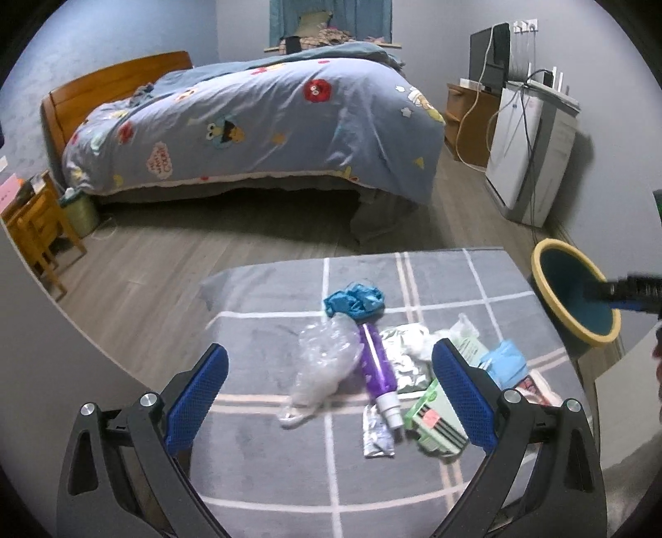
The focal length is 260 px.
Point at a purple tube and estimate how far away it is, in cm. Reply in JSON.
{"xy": [377, 372], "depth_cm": 25.2}
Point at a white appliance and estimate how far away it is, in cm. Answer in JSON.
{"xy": [513, 178], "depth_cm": 82.5}
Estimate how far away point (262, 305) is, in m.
0.346
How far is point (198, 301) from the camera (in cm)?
64.0
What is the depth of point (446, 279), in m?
0.372
